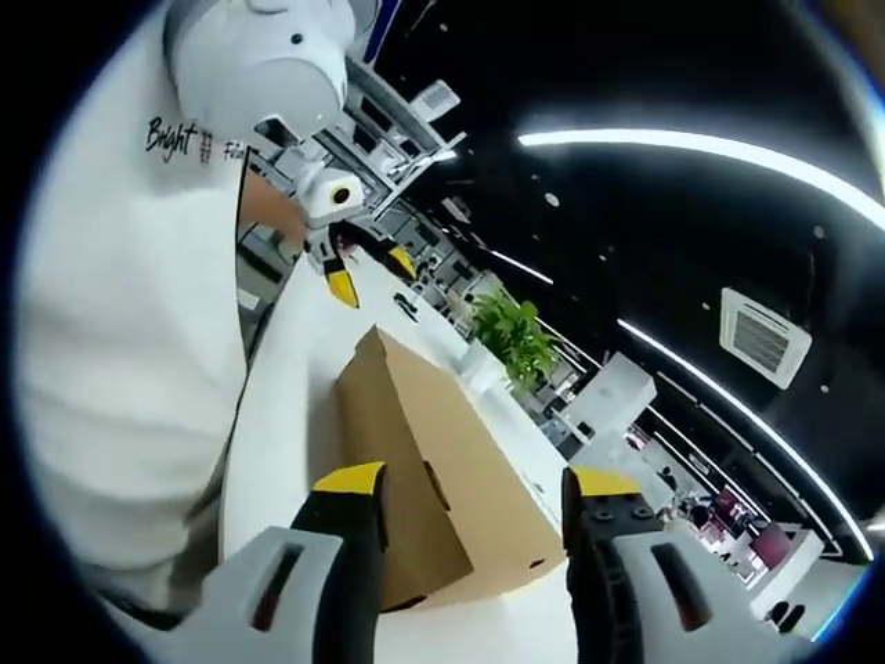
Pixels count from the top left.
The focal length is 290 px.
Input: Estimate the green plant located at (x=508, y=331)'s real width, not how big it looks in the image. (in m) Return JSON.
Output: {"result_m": 0.190}
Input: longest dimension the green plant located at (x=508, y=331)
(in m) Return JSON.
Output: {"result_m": 0.339}
